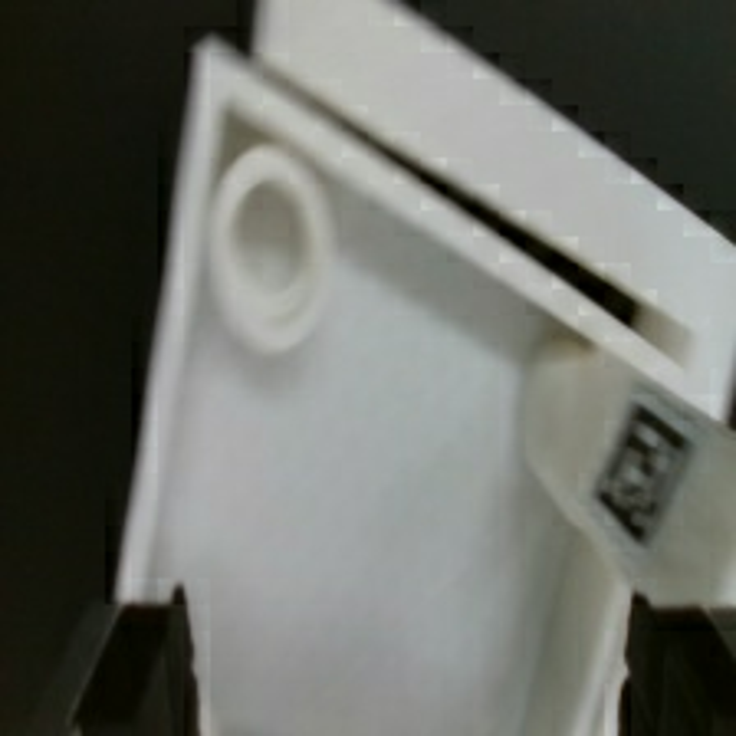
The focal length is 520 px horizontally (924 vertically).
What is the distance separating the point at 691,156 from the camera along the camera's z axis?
204 millimetres

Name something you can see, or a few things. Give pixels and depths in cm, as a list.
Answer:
- panel [363,461]: 19.0 cm
- tagged leg [625,448]: 14.6 cm

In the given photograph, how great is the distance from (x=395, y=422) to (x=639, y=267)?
0.285 ft

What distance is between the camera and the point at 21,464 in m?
0.168

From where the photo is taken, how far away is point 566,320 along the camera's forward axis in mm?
170

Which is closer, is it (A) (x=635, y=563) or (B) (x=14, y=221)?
(A) (x=635, y=563)

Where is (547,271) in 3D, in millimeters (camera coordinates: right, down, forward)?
(56, -17, 167)

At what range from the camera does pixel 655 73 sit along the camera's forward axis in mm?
196

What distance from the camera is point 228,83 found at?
0.138m

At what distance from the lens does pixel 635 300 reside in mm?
178

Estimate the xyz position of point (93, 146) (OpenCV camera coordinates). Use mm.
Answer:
(-86, -37, 160)

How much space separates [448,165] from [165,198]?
8.9 cm

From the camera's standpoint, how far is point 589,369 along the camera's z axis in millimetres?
166

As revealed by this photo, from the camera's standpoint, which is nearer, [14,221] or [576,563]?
[14,221]

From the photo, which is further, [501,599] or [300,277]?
[501,599]

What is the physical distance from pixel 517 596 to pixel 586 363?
69 millimetres

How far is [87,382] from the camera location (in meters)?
0.169

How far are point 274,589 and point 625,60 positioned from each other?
17.0 centimetres
